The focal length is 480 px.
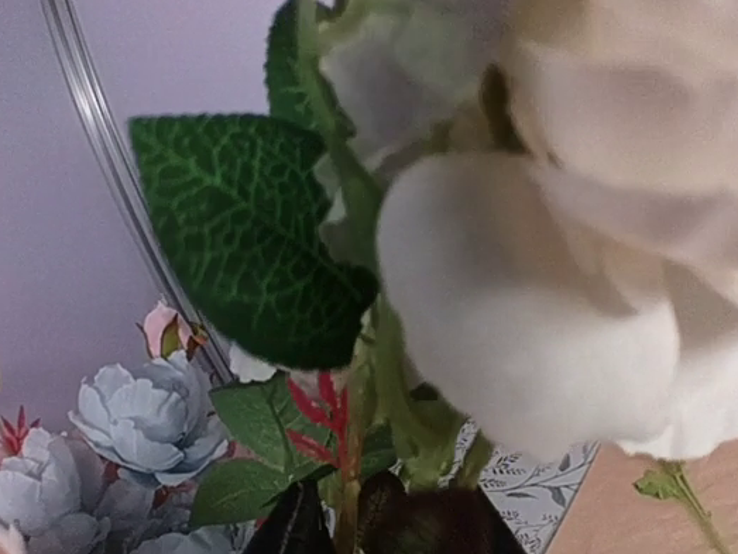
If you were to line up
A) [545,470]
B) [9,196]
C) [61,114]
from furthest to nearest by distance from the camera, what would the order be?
[545,470] → [61,114] → [9,196]

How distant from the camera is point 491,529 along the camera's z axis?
72 millimetres

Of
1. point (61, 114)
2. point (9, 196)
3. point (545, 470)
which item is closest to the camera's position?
point (9, 196)

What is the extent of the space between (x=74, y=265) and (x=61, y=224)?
1.83 inches

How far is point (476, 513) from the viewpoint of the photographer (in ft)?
0.255

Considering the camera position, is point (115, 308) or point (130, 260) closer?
point (115, 308)

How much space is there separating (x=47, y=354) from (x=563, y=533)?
1.878 feet

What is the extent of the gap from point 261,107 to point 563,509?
62.0 centimetres

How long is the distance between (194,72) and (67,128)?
0.174 m

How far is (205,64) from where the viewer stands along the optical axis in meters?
0.538

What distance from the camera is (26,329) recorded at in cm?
35.2

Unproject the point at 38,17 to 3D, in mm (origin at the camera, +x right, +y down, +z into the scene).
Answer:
(-414, -316, 440)

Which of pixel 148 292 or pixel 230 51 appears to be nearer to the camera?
pixel 230 51

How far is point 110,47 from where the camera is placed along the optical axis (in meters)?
0.513

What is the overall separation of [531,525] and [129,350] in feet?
1.699

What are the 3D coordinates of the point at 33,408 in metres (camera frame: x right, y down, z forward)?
(-0.288, 0.115, 0.334)

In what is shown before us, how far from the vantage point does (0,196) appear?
35.4 centimetres

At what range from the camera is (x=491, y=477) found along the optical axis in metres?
0.591

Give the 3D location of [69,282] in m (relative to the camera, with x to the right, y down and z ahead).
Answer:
(-0.311, 0.008, 0.435)

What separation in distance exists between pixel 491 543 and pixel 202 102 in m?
0.602

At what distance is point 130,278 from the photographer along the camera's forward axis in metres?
0.558

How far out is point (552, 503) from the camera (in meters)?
0.518

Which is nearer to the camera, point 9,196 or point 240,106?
point 9,196
